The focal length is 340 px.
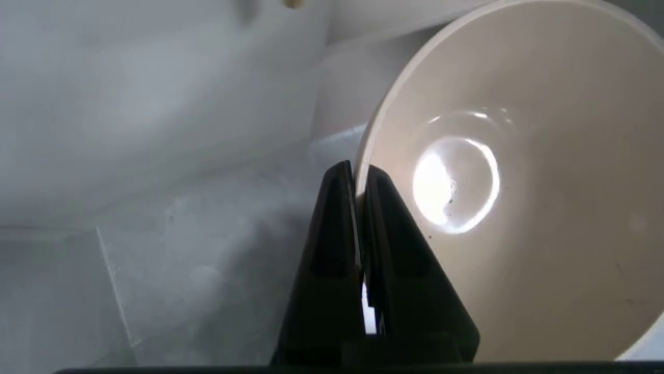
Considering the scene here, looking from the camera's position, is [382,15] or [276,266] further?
[276,266]

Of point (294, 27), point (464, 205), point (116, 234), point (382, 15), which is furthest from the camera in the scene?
point (116, 234)

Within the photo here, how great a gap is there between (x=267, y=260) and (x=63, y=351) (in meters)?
0.349

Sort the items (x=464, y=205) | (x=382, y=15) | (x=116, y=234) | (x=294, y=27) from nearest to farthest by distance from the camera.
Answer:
(x=464, y=205) → (x=294, y=27) → (x=382, y=15) → (x=116, y=234)

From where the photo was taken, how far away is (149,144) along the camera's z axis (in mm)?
348

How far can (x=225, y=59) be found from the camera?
0.831 ft

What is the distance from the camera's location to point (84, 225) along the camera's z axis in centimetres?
56.3

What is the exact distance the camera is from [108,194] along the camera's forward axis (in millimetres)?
456

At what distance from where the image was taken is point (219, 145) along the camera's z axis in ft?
1.421

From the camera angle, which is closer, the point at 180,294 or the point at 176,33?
the point at 176,33

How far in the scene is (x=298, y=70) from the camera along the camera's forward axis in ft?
1.033

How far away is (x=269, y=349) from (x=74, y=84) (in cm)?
61.1

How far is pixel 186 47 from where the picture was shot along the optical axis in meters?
0.222

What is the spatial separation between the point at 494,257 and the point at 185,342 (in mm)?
648

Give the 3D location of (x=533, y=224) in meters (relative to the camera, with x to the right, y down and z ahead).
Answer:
(0.104, 0.017, 0.174)

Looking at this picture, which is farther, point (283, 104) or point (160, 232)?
point (160, 232)

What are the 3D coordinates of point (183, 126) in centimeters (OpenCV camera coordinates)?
(-14.7, -6.5, 33.4)

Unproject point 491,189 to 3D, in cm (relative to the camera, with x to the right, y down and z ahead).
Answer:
(8.6, -0.1, 18.2)

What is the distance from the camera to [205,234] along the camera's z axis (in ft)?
2.167

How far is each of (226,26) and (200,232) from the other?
1.689ft

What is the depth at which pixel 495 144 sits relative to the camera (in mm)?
177

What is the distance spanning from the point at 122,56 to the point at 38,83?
52mm

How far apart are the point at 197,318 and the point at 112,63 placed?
561mm
